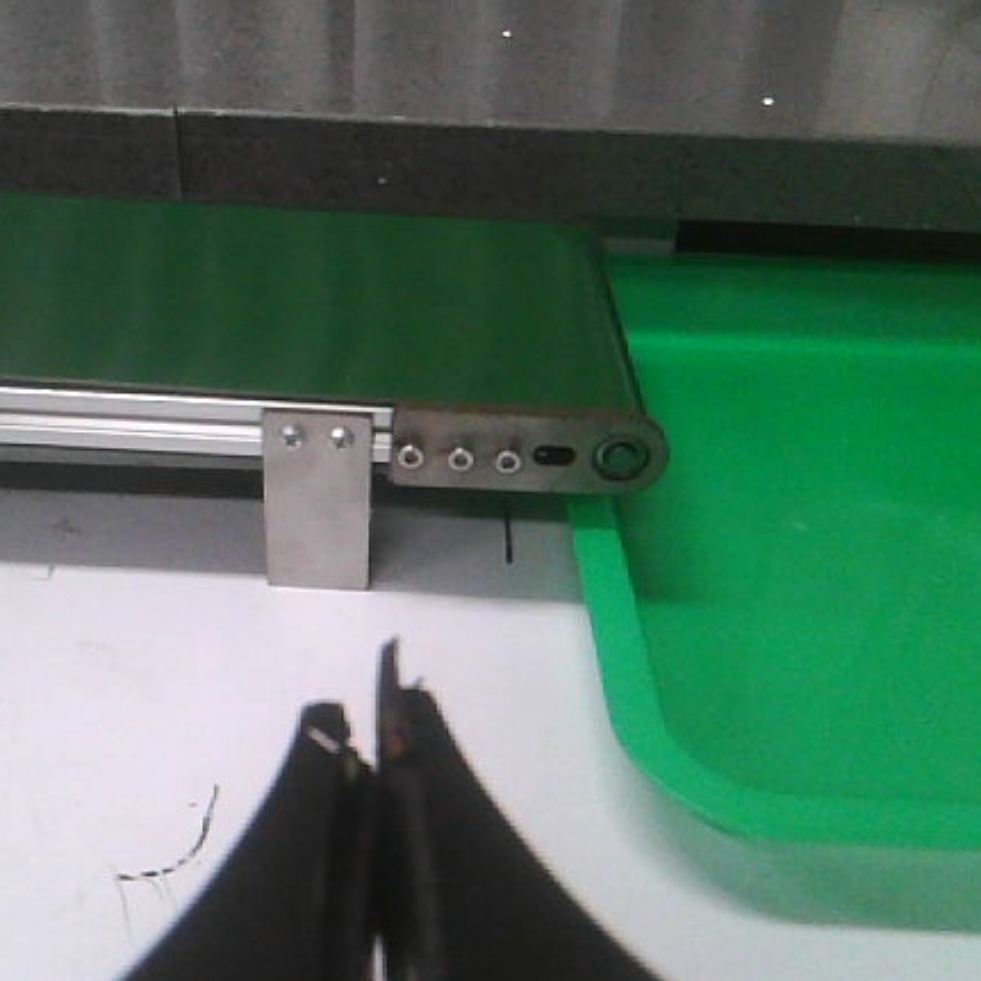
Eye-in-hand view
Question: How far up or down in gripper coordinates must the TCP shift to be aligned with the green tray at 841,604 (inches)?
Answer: Down 3.8 in

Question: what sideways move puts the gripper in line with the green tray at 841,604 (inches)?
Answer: Right 6.1 in

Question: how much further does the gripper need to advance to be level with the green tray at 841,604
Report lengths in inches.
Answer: Roughly 9.1 in

